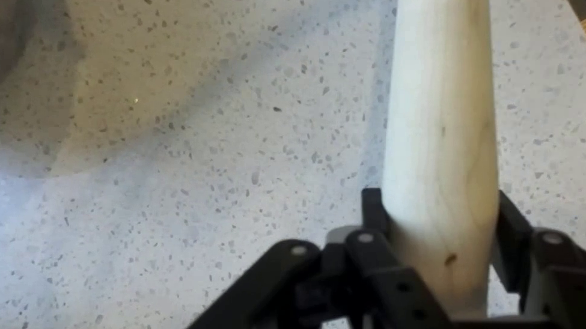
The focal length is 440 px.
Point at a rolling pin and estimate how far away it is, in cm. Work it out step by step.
Pixel: (441, 104)
Edges: (386, 136), (496, 136)
Span in pixels = 496 - 386 = 110 px
Actual span: about 4.0 cm
Distance = focal length * actual span / span in pixels = 440 * 4.0 / 110 = 16.0 cm
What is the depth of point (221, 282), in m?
0.227
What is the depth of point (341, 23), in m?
0.213
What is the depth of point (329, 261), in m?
0.125
